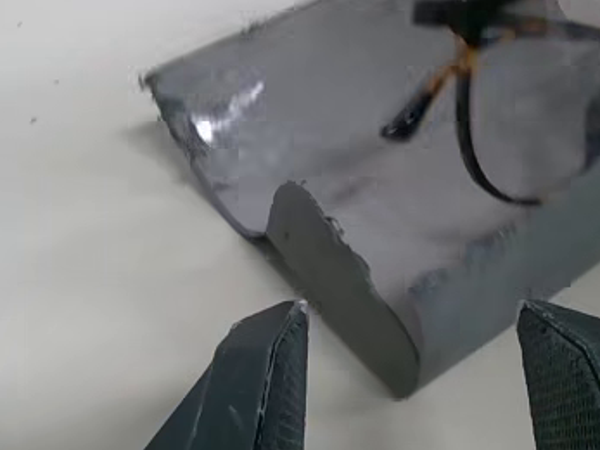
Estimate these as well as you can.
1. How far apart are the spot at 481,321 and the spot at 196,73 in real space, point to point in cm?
11.7 cm
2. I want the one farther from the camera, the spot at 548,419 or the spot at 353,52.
The spot at 353,52
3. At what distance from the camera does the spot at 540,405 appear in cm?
10.2 cm
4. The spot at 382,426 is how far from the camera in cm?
13.7 cm
